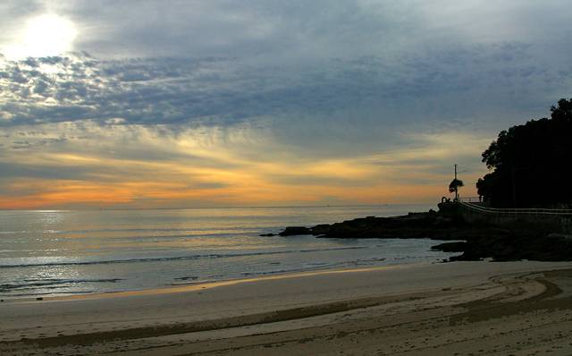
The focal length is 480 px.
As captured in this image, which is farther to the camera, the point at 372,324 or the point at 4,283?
the point at 4,283

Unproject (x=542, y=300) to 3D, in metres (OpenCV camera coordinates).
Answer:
(6.72, 3.23, 12.54)

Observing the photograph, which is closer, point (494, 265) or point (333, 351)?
point (333, 351)

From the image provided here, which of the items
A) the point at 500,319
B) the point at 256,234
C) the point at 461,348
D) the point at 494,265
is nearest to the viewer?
the point at 461,348

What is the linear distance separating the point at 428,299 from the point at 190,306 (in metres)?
7.25

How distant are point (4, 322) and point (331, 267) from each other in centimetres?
1906

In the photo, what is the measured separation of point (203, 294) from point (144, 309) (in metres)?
3.23

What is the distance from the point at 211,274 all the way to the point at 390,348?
66.1ft

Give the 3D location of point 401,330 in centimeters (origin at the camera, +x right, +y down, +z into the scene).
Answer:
(240, 316, 992)

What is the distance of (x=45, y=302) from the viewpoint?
16938 millimetres

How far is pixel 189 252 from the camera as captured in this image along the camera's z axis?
143 ft

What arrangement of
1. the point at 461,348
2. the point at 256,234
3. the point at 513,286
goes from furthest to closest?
the point at 256,234 > the point at 513,286 > the point at 461,348

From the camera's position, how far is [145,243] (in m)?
56.7

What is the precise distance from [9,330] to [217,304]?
5752mm

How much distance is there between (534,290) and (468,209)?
53916 mm

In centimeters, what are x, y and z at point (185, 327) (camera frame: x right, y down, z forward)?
(-242, 360, 1148)

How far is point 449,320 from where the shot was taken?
10.7m

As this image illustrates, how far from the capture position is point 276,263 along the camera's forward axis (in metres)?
32.5

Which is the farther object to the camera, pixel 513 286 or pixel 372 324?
pixel 513 286

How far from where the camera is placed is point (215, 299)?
16.4 metres

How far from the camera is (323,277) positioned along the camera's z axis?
2194cm

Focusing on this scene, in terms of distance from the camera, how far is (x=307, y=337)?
9758mm

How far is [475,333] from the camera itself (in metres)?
9.38
